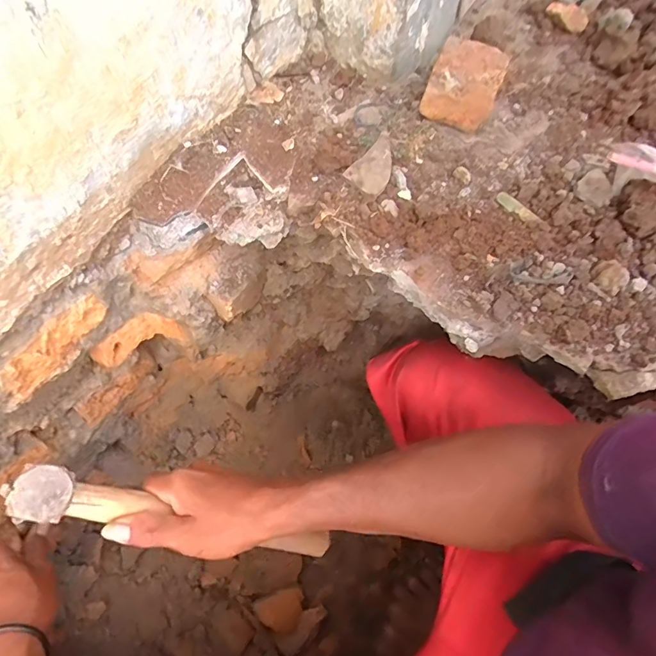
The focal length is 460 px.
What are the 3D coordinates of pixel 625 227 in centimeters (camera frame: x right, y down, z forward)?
(25.6, -8.6, 39.5)

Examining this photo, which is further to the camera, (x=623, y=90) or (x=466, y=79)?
(x=623, y=90)

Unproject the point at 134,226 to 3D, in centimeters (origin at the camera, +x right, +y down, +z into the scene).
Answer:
(-17.9, -9.4, 42.6)

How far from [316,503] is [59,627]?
16.76 inches

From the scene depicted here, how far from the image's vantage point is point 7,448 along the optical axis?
46.3cm

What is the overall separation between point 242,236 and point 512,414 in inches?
12.92

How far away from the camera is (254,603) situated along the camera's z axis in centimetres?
64.1

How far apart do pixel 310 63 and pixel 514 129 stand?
0.23 meters

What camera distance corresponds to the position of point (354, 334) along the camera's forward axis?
67.5 cm

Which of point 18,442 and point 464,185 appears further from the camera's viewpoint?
point 18,442

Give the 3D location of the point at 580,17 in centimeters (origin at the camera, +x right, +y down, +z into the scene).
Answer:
(31.2, -38.4, 56.8)

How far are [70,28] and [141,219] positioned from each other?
15.5 centimetres

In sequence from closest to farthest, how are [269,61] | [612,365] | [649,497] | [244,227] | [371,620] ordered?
[649,497] → [612,365] → [244,227] → [269,61] → [371,620]

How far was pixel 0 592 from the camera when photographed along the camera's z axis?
1.201 feet

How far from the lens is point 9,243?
32.5 centimetres

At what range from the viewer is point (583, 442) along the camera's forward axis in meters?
0.35

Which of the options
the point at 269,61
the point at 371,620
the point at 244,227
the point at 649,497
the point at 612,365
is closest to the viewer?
the point at 649,497

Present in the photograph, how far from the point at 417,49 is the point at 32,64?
0.38 meters

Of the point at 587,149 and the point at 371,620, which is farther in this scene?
the point at 371,620

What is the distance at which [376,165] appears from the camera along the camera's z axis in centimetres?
42.8

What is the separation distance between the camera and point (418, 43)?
0.49 m

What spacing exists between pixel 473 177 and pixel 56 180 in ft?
1.18

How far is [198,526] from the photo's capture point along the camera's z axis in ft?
1.23
